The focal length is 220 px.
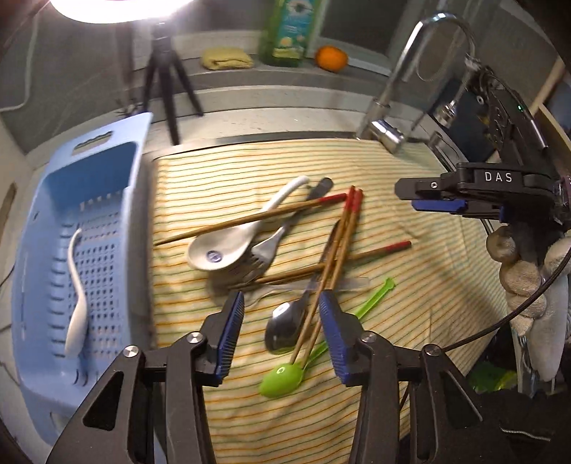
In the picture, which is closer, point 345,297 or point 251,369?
point 251,369

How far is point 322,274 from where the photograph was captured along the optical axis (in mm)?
212

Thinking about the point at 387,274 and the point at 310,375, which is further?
the point at 387,274

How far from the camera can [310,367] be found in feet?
0.542

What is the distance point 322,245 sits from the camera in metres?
0.231

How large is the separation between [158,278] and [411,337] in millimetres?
263

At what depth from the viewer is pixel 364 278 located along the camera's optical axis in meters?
0.213

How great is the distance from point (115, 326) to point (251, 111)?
1.383 ft

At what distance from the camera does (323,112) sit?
1.449 ft

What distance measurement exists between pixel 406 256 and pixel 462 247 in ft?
0.452

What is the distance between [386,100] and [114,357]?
520 mm

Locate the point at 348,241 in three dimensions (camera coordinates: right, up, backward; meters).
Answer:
(0.066, -0.010, -0.225)

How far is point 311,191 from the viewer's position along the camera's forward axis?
10.44 inches

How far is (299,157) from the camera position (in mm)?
292

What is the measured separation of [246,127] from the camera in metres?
0.365

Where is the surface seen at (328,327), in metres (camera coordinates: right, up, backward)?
(0.020, -0.045, -0.096)

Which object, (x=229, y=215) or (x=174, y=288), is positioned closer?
(x=174, y=288)

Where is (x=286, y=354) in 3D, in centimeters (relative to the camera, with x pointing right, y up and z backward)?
(0.1, -10.5, -17.0)

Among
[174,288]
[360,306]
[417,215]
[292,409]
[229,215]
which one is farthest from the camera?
[417,215]

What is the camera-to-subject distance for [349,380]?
0.063 meters

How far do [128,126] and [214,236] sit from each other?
18.8 centimetres

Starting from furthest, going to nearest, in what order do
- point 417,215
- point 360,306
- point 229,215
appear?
point 417,215 > point 229,215 > point 360,306

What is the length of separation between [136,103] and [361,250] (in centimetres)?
44.8
